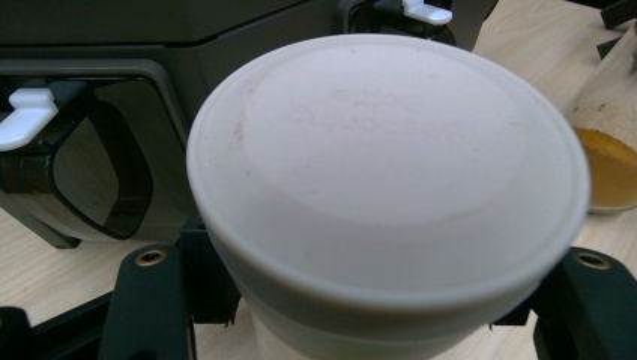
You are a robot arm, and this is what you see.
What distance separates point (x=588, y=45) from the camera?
About 37.1 centimeters
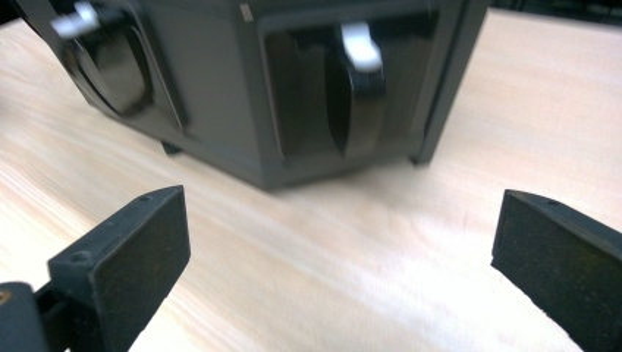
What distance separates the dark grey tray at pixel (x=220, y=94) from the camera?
About 19.2 centimeters
